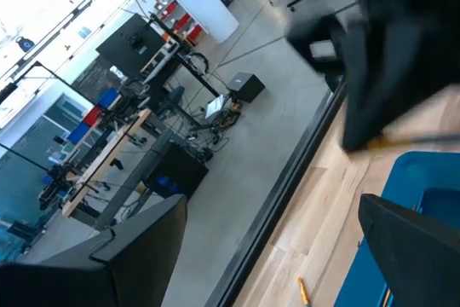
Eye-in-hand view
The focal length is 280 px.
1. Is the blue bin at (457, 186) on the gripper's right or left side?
Right.
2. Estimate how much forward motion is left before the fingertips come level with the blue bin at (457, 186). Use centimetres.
Around 20.9 cm.
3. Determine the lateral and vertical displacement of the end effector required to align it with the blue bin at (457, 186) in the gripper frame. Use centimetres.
24.6 cm to the right; 9.5 cm down.
